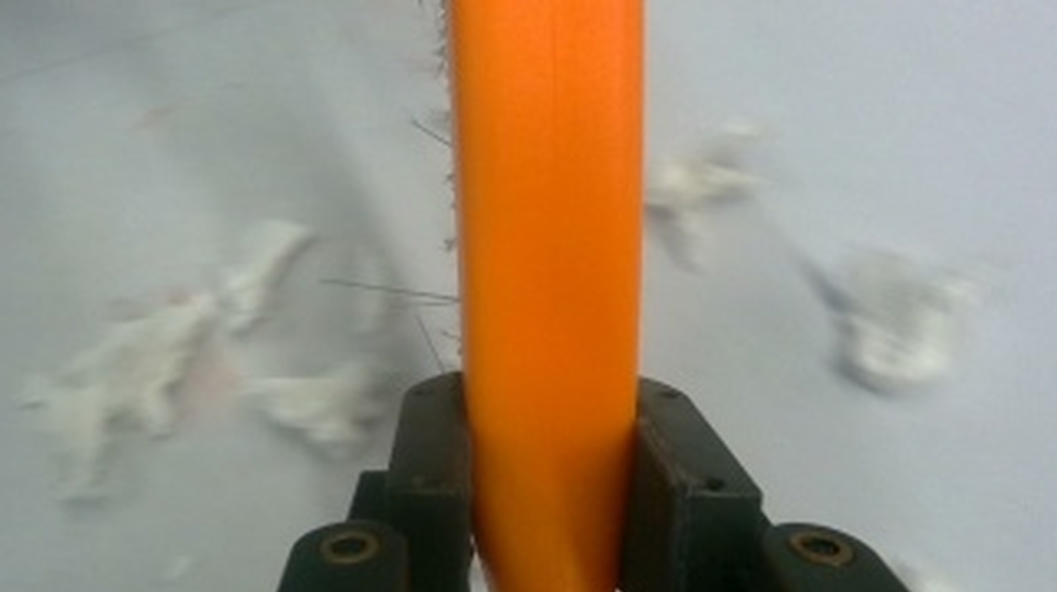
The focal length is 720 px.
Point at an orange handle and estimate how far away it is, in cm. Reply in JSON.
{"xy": [548, 54], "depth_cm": 7.7}
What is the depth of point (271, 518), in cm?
20.3
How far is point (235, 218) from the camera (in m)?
0.242
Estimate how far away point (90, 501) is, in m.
0.204
